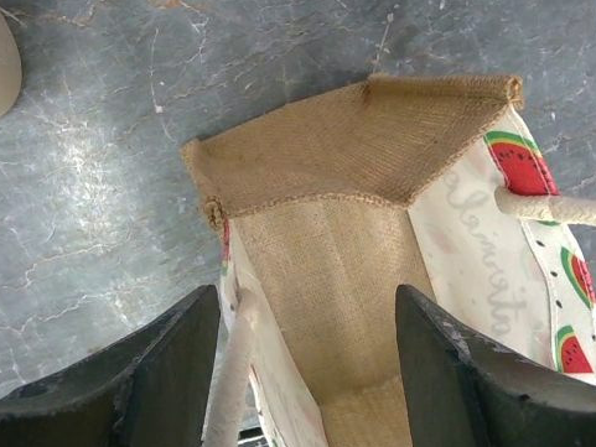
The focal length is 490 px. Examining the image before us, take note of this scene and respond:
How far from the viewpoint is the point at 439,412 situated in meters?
0.095

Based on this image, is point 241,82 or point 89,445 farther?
point 241,82

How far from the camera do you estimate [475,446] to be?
7.3 centimetres

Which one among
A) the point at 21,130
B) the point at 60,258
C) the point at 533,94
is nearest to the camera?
the point at 21,130

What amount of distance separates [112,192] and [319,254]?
136mm

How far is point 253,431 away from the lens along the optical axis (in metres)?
0.362

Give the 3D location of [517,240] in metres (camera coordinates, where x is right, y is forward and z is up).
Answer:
(0.105, 0.228, -0.008)

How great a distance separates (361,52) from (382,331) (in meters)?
0.193

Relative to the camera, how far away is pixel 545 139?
34.9cm

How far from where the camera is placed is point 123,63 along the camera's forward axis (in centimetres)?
28.0

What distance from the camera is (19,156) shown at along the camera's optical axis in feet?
0.922

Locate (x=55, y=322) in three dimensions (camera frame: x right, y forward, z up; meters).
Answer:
(-0.154, 0.309, -0.063)

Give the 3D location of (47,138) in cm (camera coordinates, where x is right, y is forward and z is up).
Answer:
(-14.4, 28.2, 4.9)

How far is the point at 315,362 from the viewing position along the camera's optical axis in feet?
1.128

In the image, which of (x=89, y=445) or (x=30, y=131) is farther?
(x=30, y=131)

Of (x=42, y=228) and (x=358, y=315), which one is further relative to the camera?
(x=358, y=315)

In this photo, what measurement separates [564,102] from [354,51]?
164mm

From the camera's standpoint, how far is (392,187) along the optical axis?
17.6cm

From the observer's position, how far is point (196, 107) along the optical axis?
0.294 m

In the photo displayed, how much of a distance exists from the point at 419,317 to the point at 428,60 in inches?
9.75

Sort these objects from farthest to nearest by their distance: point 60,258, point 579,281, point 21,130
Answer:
point 60,258 → point 21,130 → point 579,281

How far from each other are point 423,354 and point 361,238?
0.719 ft

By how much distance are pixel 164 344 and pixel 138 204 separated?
219mm
